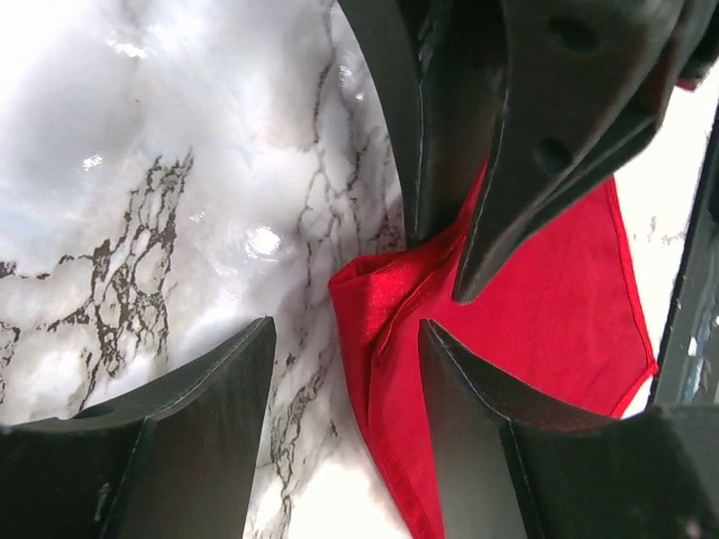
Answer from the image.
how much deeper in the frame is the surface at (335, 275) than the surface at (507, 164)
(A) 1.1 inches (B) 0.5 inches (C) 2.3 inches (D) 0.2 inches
(C)
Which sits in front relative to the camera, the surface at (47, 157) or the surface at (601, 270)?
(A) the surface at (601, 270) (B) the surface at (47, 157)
(B)
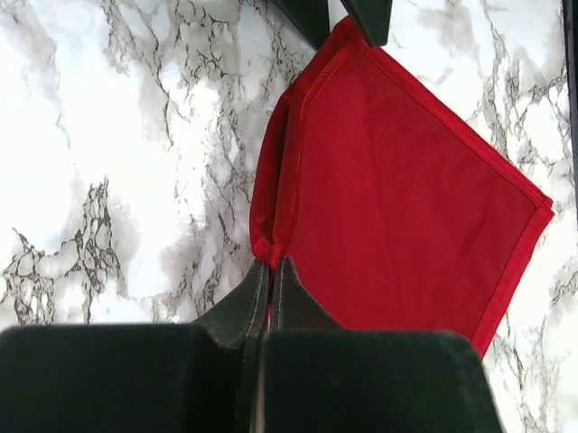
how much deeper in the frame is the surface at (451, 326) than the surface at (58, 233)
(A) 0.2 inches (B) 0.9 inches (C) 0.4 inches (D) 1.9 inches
(D)
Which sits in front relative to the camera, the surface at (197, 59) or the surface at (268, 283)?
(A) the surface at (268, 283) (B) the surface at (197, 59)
(A)
